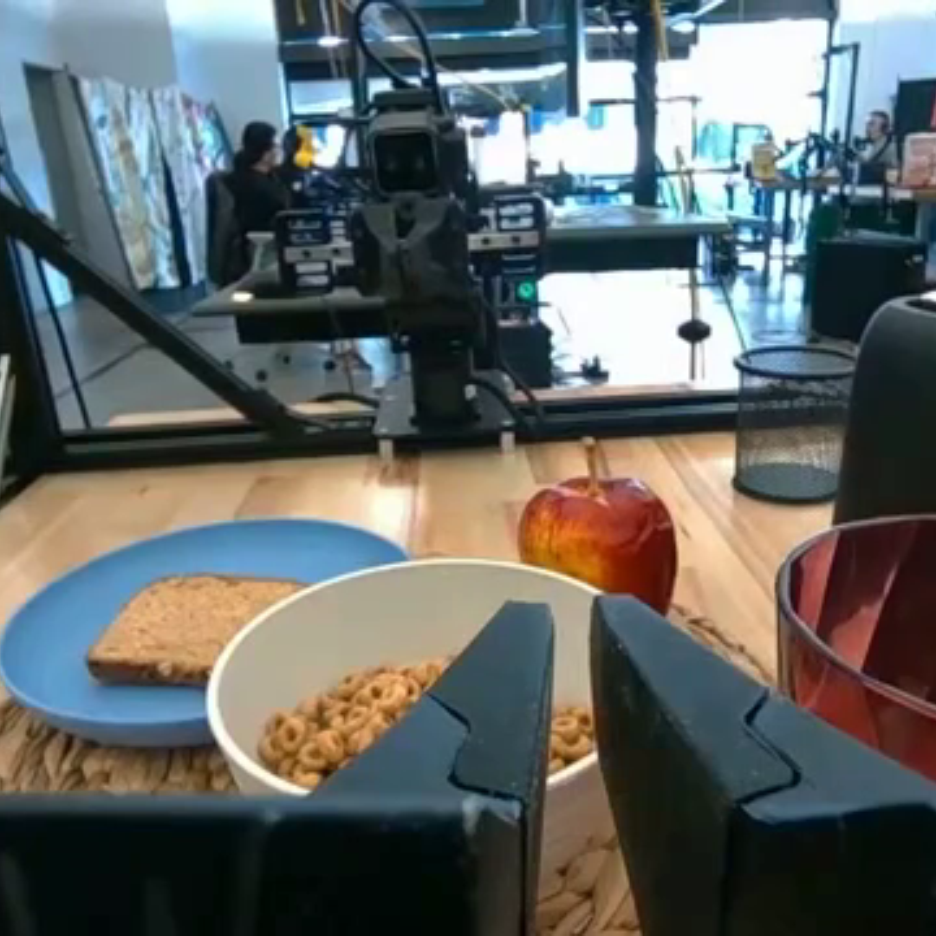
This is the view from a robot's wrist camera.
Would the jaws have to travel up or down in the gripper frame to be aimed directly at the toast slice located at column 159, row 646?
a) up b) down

b) down

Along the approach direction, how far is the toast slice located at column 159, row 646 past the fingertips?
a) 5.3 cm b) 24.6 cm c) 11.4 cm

b) 24.6 cm

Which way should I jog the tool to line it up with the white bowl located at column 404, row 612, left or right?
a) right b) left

b) left

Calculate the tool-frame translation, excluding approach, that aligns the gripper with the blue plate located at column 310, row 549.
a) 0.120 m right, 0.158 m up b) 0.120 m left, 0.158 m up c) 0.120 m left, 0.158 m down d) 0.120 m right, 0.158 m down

c) 0.120 m left, 0.158 m down

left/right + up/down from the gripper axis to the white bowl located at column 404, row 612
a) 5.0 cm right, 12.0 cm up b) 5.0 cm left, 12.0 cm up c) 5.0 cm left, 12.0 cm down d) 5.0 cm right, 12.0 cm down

c) 5.0 cm left, 12.0 cm down

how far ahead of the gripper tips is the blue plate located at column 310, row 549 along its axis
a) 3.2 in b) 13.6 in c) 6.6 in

b) 13.6 in

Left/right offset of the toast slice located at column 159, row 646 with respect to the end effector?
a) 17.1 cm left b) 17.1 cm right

a) 17.1 cm left

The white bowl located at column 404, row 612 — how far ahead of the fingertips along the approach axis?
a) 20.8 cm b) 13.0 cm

a) 20.8 cm

